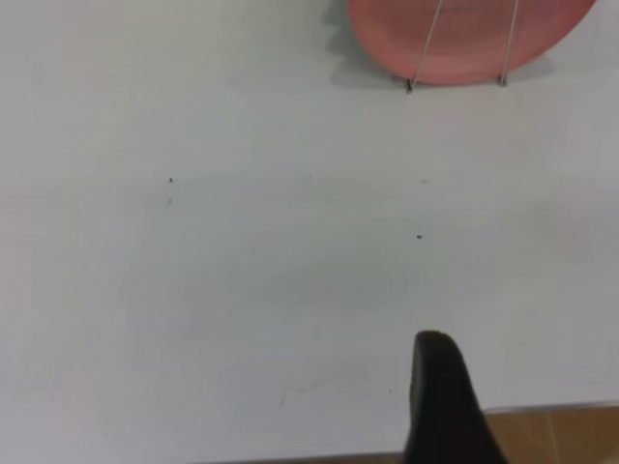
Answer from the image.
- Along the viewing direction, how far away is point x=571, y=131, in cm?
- About 50.8 centimetres
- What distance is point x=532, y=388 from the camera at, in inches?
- About 16.3 inches
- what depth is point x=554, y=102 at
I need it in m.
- About 0.522 metres
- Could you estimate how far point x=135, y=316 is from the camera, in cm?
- About 44.8 centimetres
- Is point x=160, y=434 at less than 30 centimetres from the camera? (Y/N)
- N
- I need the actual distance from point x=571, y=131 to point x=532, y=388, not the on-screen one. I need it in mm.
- About 226 millimetres
